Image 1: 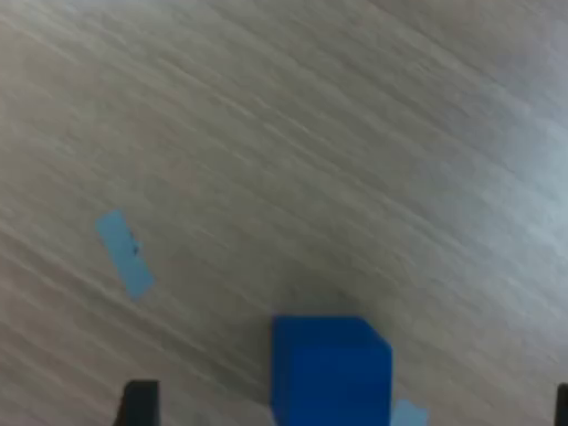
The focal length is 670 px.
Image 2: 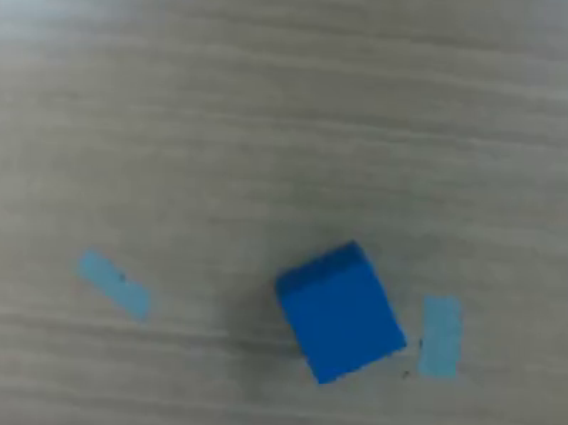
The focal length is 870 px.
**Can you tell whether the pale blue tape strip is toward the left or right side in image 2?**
left

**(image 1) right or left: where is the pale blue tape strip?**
left

